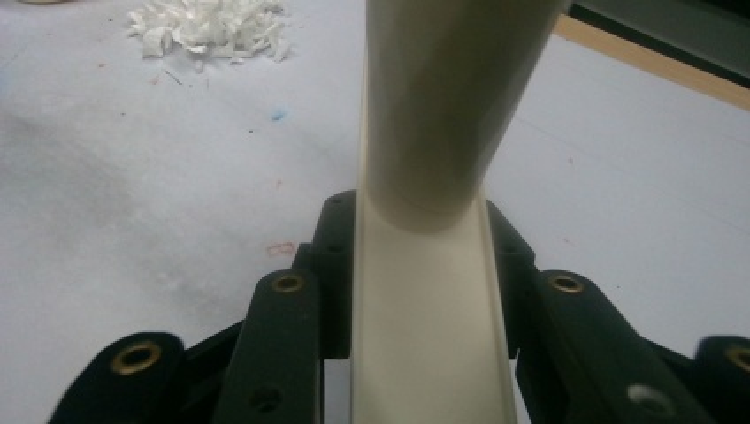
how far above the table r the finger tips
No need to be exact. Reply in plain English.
The drop is 9 centimetres.
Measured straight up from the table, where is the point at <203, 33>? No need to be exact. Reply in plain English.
Its height is 2 centimetres.
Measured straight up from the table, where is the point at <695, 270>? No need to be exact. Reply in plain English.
It's 0 centimetres up.
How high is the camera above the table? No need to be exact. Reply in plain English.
It's 18 centimetres up.
